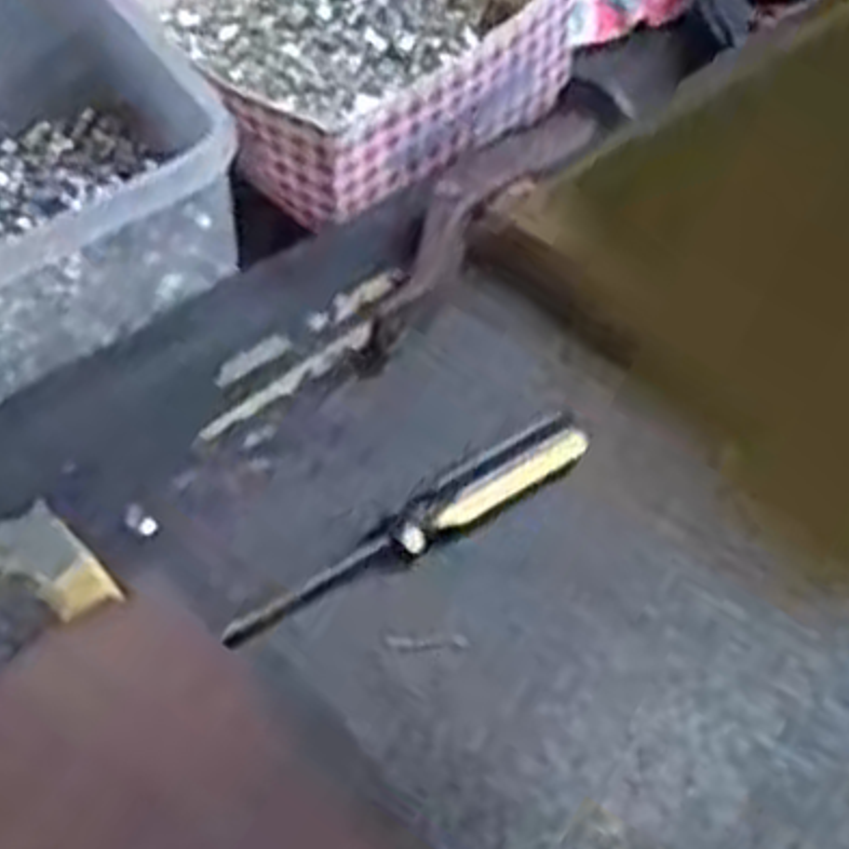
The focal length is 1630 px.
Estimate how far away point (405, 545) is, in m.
0.471
